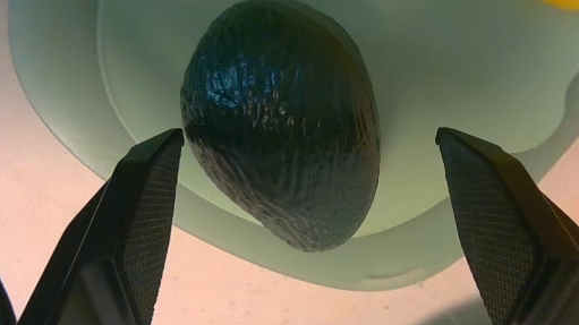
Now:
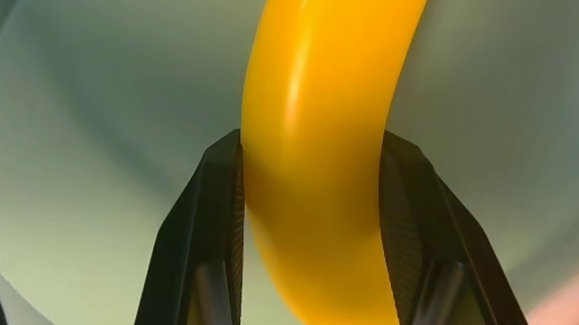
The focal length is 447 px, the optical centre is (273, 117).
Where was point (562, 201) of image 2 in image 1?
out of view
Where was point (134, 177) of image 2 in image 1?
hidden
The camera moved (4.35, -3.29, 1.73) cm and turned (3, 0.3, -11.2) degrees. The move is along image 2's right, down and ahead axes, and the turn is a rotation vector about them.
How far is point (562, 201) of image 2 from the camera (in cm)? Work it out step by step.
Same point in image 1: out of view, so can't triangulate
Estimated depth ≈ 15.4 cm
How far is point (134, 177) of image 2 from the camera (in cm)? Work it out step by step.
Same point in image 1: hidden, so can't triangulate
Estimated depth ≈ 15.0 cm
